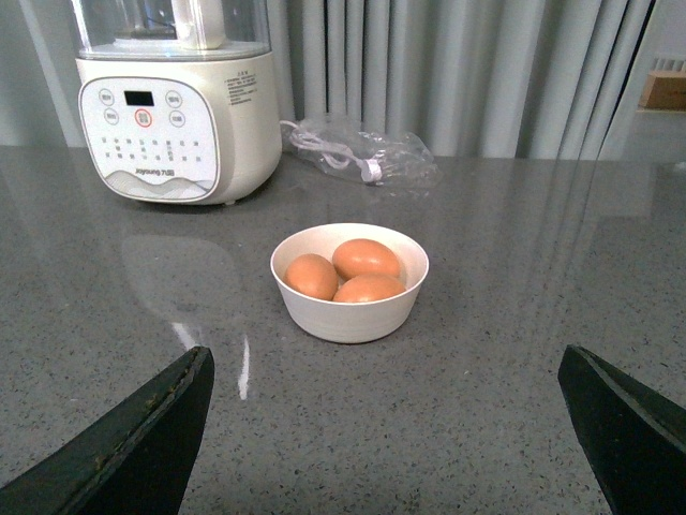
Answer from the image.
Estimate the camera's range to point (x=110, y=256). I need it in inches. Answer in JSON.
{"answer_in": 16.6}
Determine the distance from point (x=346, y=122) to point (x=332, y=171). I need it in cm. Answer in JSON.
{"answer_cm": 10.2}
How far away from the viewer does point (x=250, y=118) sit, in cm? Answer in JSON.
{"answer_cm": 47.9}
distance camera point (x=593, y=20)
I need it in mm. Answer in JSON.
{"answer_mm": 601}
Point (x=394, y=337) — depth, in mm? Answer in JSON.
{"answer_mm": 321}
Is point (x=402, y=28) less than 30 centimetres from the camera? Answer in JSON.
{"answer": false}
